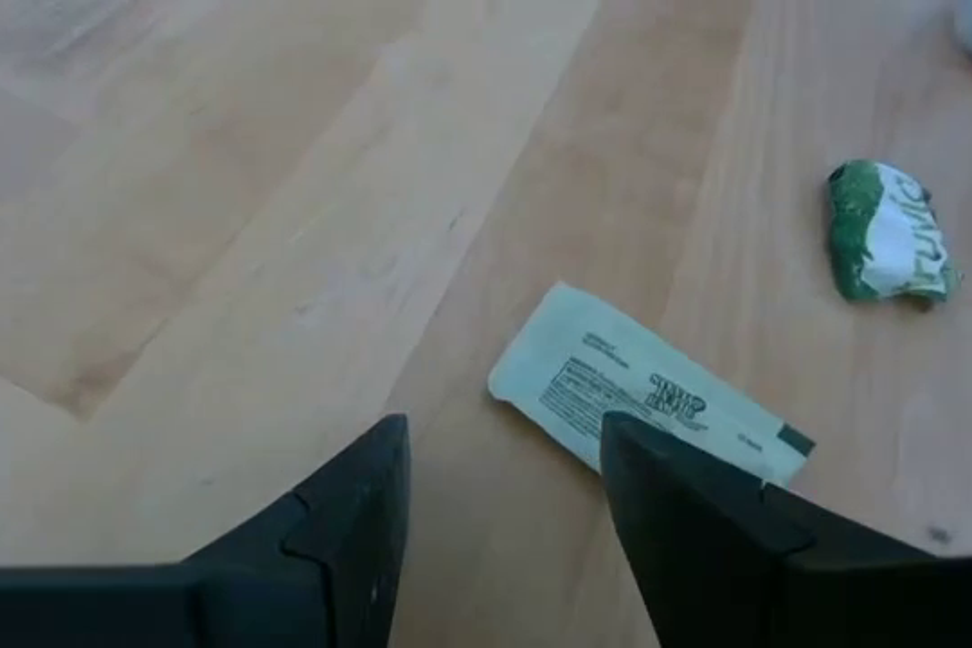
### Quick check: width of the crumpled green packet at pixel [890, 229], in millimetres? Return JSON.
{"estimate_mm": 30}

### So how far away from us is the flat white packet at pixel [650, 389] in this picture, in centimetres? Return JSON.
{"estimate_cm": 12.0}

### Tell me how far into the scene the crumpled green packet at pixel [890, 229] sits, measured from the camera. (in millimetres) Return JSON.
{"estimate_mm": 147}

